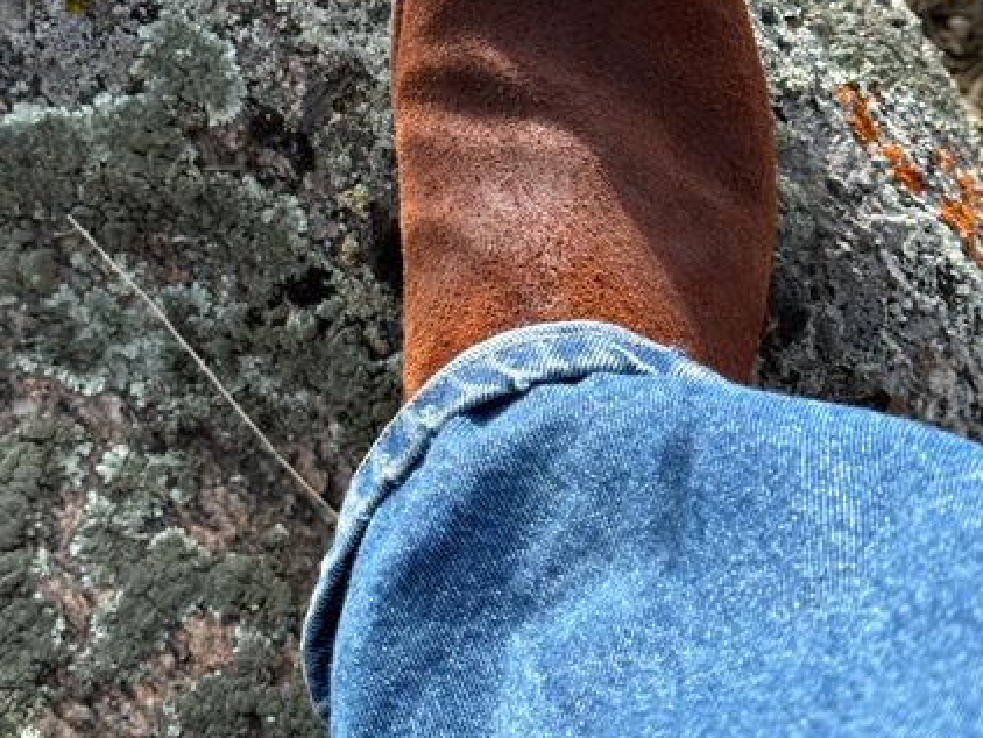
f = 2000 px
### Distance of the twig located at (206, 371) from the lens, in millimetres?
I'd estimate 584mm.

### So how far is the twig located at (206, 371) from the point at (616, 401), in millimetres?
About 139mm.

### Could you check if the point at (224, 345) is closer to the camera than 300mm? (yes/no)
No.

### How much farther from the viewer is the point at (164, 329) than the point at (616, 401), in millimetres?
83mm more distance.

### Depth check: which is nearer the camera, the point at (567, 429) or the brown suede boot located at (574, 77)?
Going with the point at (567, 429).

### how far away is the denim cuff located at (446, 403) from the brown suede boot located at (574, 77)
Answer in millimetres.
Looks like 117mm.

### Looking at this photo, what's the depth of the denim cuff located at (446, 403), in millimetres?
Maybe 528mm.

